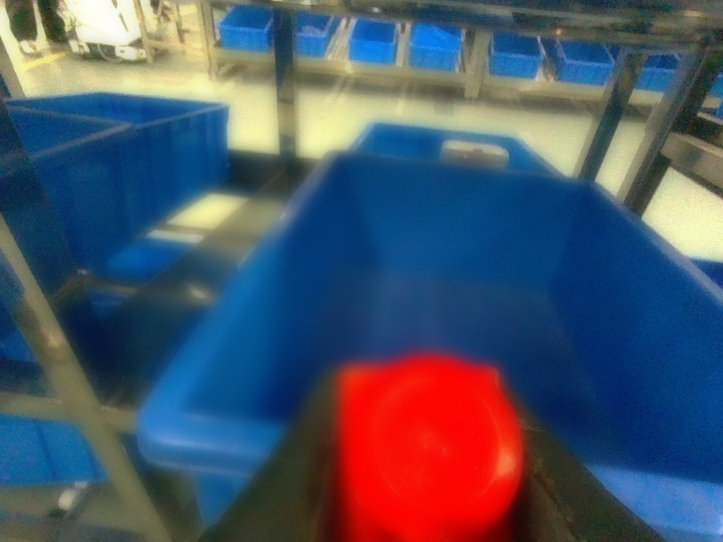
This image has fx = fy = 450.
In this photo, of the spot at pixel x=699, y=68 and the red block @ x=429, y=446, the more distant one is the spot at pixel x=699, y=68.
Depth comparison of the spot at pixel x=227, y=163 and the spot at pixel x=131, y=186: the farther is the spot at pixel x=227, y=163.
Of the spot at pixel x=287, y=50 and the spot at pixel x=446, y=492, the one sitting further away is the spot at pixel x=287, y=50.
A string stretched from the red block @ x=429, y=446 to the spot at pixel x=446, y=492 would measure 0.007 m.
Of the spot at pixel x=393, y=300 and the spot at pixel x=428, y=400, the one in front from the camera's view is the spot at pixel x=428, y=400.
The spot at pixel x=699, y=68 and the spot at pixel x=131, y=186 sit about 0.990 m from each other.
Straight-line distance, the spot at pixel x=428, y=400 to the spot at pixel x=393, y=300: 0.536 m.
